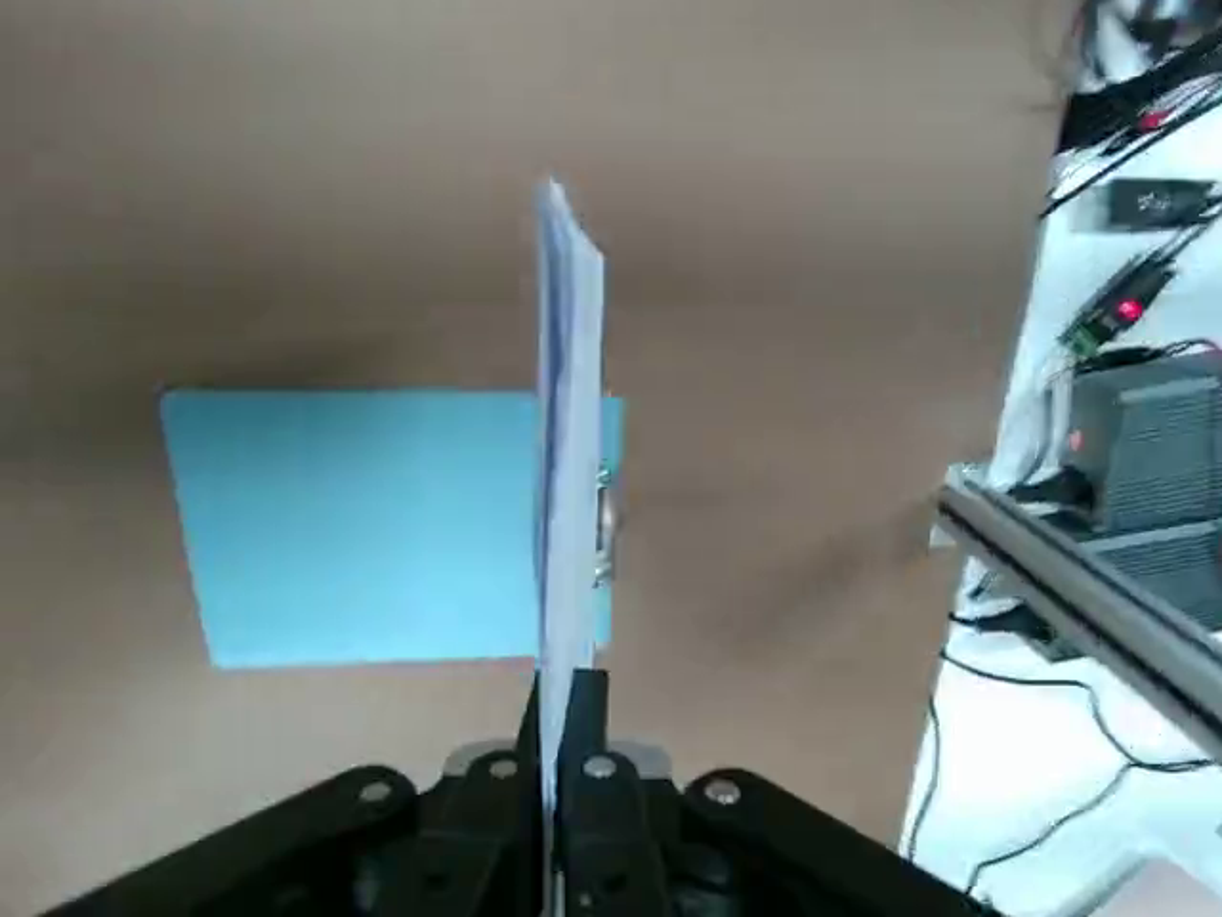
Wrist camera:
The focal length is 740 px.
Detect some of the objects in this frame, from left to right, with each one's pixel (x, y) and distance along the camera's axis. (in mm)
1. light blue clipboard: [321, 528], 535 mm
2. black power adapter: [1129, 205], 535 mm
3. metal bar: [1142, 639], 432 mm

